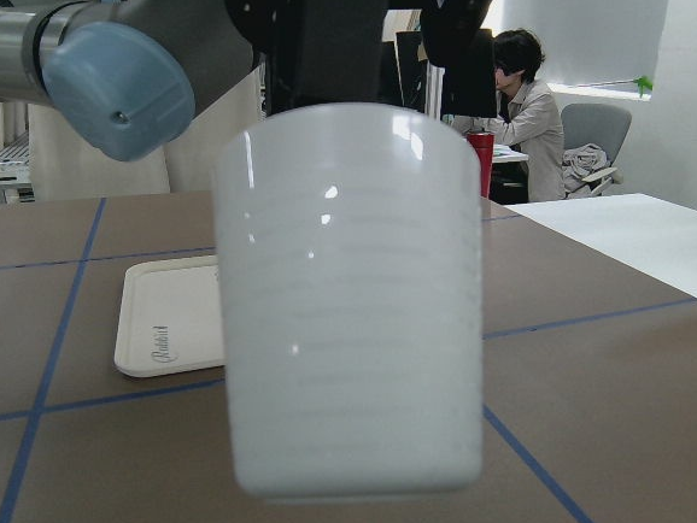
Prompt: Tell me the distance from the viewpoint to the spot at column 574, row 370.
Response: 58.5 centimeters

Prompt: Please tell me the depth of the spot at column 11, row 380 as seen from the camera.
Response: 56.4 centimeters

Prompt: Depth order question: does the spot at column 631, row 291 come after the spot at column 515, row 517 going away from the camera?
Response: yes

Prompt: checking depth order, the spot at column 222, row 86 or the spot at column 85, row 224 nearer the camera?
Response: the spot at column 222, row 86

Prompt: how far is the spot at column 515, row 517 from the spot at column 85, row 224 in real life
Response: 91.5 centimeters

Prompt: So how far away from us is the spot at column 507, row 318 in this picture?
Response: 69.2 centimeters

